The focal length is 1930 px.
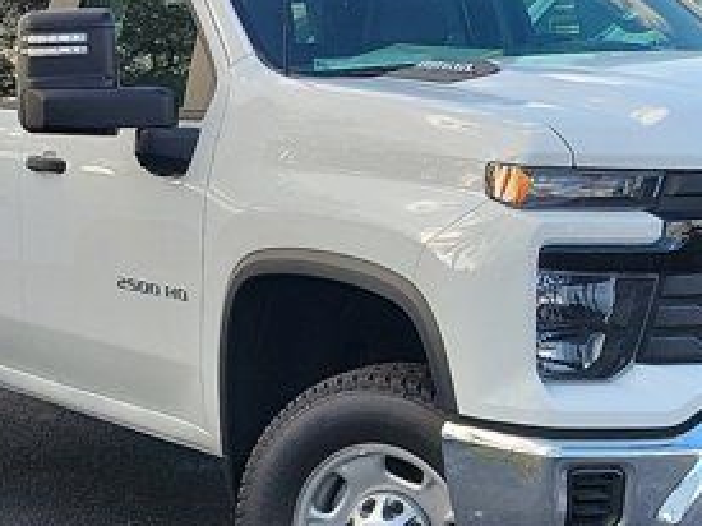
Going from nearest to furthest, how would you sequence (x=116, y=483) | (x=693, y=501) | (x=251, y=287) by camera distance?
(x=693, y=501) → (x=251, y=287) → (x=116, y=483)

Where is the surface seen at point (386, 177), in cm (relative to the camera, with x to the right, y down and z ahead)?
(8, -20, 448)

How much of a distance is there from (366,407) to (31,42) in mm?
1311

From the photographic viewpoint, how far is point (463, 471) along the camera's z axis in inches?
164

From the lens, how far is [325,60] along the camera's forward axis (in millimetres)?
5186

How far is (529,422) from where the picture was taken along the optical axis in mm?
4080

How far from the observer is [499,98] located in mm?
4436

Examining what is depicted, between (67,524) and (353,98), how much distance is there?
253 cm

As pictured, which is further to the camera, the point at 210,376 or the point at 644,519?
the point at 210,376

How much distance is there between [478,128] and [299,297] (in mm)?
932

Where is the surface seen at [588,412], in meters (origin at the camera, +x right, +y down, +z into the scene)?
(0.50, 0.31, 4.04)

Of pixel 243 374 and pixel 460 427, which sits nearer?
pixel 460 427

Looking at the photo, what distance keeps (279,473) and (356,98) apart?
928 mm

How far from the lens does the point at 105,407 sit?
572 centimetres

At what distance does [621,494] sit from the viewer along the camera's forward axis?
4.03m

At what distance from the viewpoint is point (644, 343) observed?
4.10 meters

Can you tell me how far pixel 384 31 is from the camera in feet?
17.6

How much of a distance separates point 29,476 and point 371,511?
120 inches

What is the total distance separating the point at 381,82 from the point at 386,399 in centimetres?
84

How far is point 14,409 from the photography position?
8695 millimetres

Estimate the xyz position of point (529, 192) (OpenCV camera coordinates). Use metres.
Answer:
(0.38, -0.15, 4.10)

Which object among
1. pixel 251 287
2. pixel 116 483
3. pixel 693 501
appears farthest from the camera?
pixel 116 483

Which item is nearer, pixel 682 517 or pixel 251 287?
pixel 682 517
